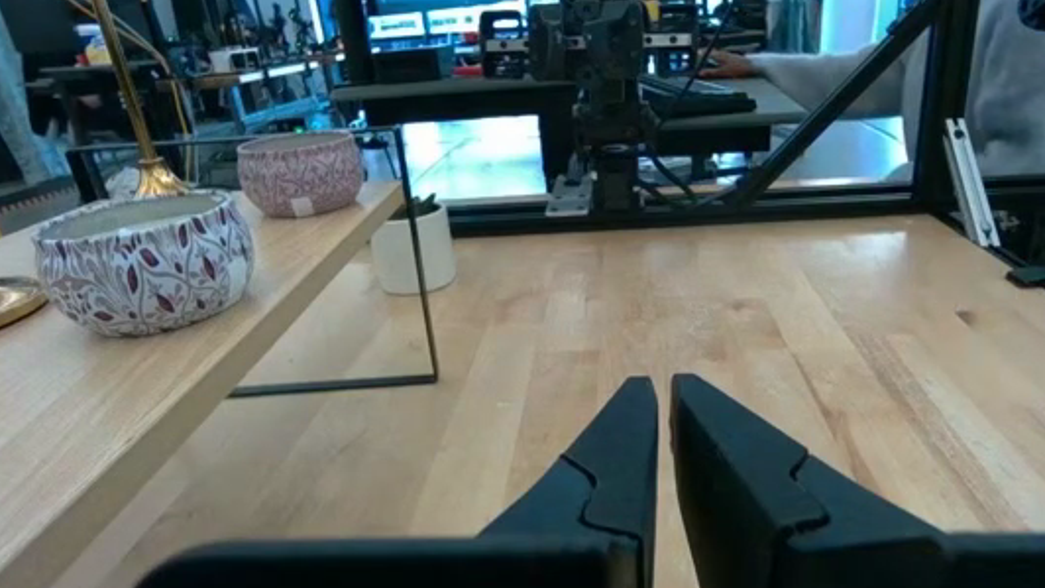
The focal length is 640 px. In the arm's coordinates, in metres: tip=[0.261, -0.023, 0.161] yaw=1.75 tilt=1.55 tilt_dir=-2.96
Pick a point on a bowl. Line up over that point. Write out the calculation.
Bowl: pixel (144, 260)
Spot straight below the gripper: below the image
Gap right in the image ≈ -0.151 m
Gap up in the image ≈ 0.089 m
Image right, in the arm's axes = (cos(yaw), sin(yaw)) = (cos(1.75), sin(1.75)) = (-0.178, 0.984)
Image up, in the arm's axes = (-sin(yaw), cos(yaw)) = (-0.984, -0.178)
Move = gap right × image right + gap up × image up = -0.151 × (-0.178, 0.984) + 0.089 × (-0.984, -0.178) = (-0.061, -0.164) m
Target = tip + move = (0.261, -0.023) + (-0.061, -0.164) = (0.200, -0.187) m
Distance to move = √((-0.061)² + (-0.164)²) = 0.175 m
Lined up before the move (within 0.02 m)? 0.175 ≥ 0.02, so no
